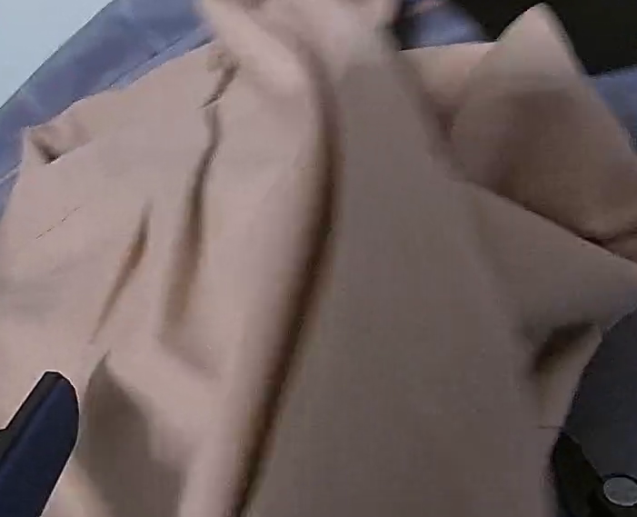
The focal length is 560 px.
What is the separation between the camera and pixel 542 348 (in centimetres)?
10.1

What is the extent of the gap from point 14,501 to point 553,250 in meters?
0.107

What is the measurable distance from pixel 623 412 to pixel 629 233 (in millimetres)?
38

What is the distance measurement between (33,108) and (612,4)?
519mm

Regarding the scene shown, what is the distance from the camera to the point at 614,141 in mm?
112

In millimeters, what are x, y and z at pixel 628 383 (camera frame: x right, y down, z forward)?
(65, 26, 102)

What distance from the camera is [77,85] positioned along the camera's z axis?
456 mm

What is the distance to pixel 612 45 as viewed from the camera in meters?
0.136

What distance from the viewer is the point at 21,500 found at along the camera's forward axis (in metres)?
0.083

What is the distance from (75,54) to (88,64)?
0.050ft

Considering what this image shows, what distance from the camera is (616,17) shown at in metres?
0.135

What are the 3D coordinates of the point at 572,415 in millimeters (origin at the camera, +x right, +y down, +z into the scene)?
(54, 33, 107)

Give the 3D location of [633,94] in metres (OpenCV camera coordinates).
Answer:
(0.085, -0.042, 0.129)

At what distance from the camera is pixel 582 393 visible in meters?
0.108

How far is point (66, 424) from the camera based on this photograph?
0.350ft

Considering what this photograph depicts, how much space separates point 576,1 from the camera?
0.142m
